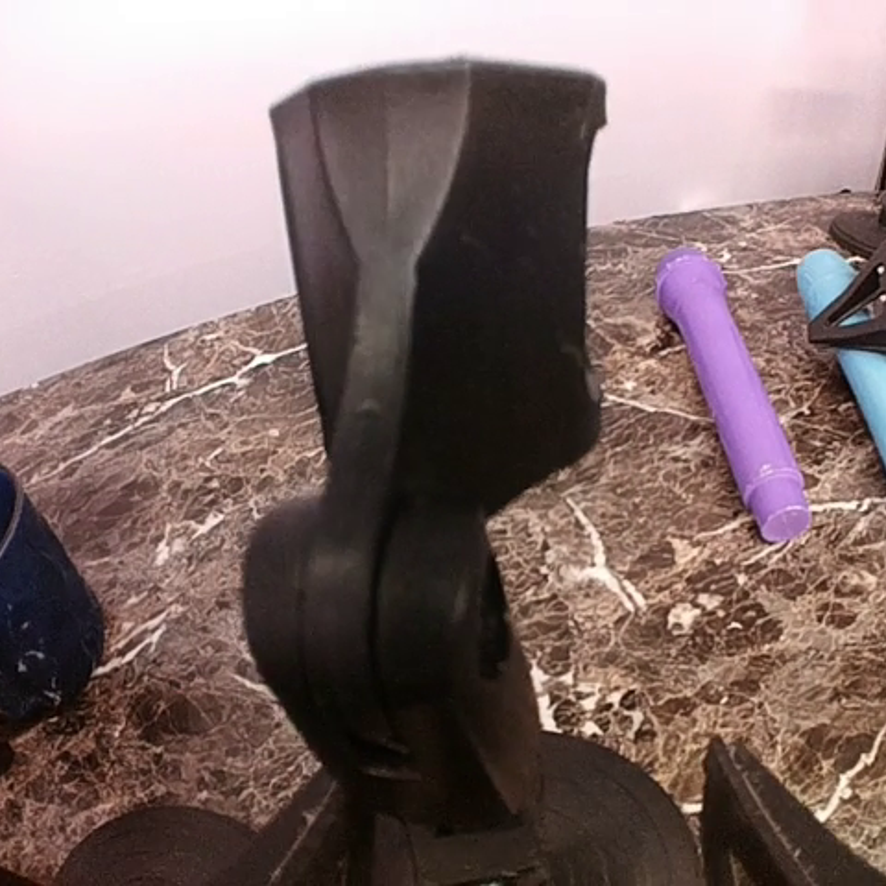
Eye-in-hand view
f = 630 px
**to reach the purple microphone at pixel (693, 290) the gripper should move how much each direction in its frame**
The fingertips need to go 102 mm to the right, 21 mm up and 327 mm forward.

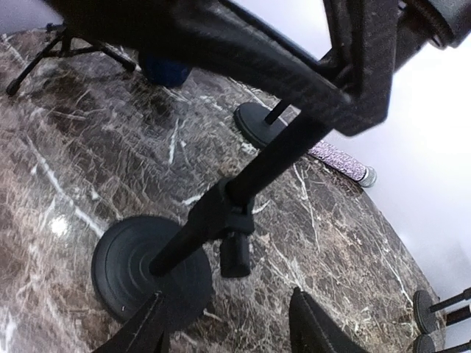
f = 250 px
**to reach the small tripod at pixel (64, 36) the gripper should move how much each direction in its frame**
The fingertips need to go 228 mm to the left, 151 mm up and 255 mm forward.

